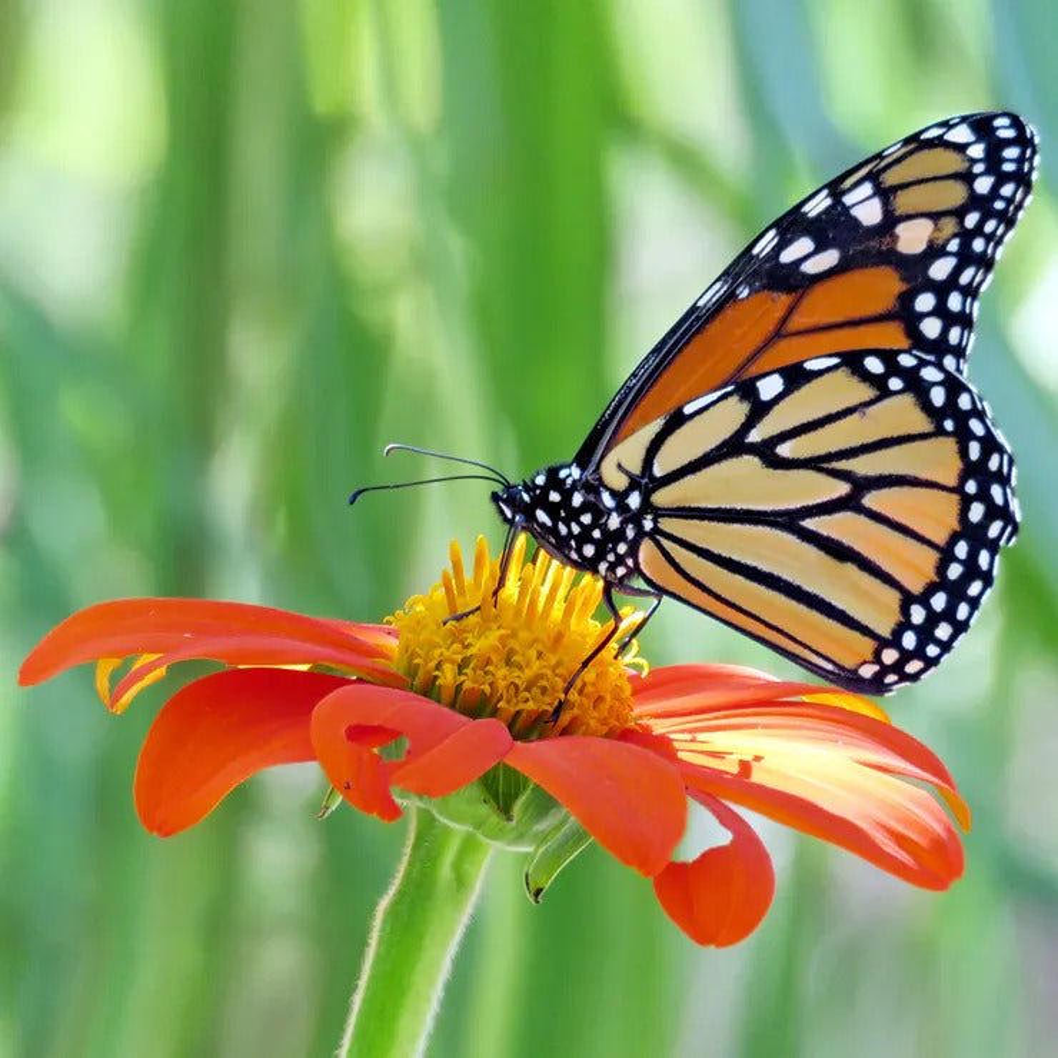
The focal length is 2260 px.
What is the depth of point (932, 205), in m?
0.24
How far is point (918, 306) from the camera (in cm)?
24.2
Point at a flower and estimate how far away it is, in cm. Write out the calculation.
Pixel: (506, 718)
Edge pixels: (42, 646), (964, 811)
Size in pixels = sqrt((964 - 42)^2 + (811 - 646)^2) = 937 px
Actual size: about 7.8 cm
Depth = focal length * actual size / size in pixels = 2260 * 7.8 / 937 = 18.8 cm
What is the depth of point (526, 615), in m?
0.21
